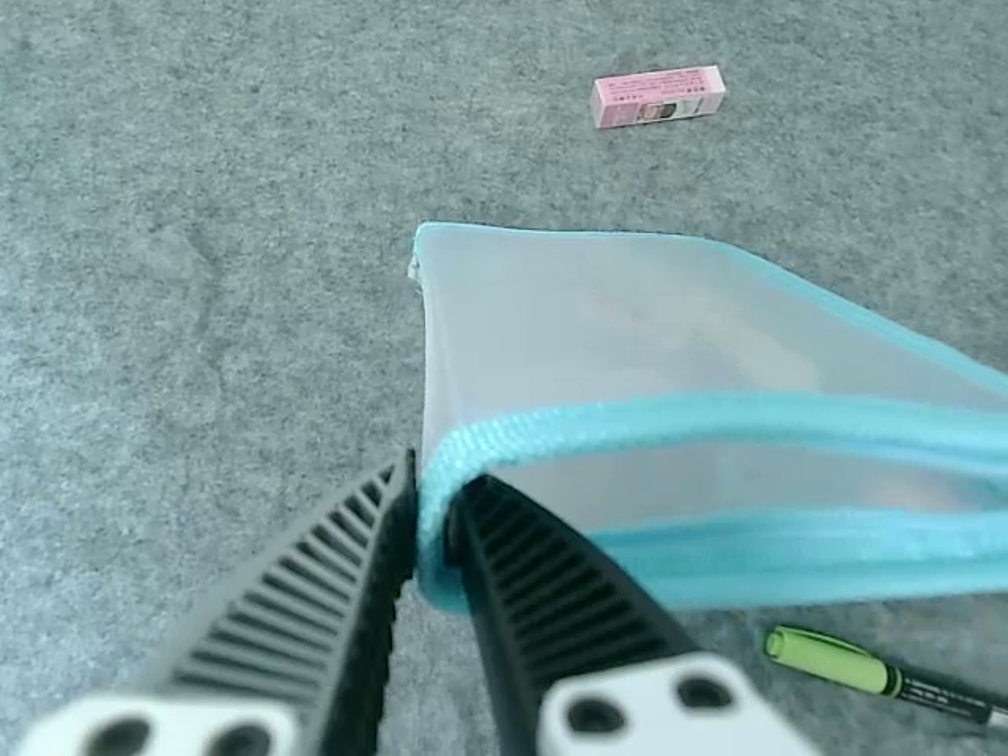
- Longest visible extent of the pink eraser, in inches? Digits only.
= 2.2
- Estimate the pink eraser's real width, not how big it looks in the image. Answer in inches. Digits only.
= 0.8
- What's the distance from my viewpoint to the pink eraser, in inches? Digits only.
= 12.0
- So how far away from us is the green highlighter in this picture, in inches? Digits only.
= 9.6
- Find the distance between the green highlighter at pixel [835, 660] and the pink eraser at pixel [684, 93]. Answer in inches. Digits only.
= 9.0
